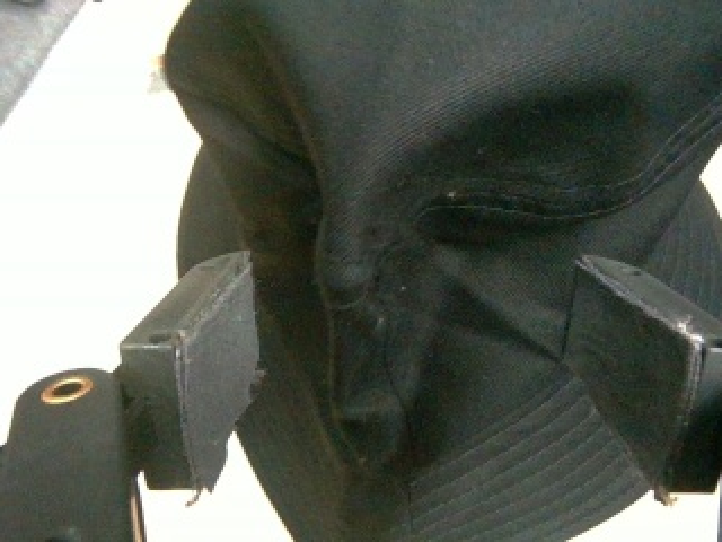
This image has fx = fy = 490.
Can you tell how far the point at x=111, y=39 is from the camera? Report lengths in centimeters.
I'd say 47.7 cm.

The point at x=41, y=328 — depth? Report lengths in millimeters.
379 mm or so.

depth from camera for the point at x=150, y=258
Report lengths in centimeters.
Maybe 39.4 cm.

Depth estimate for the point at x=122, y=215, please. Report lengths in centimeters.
About 40.9 cm.

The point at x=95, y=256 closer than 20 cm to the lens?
no

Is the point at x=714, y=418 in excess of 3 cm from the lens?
yes

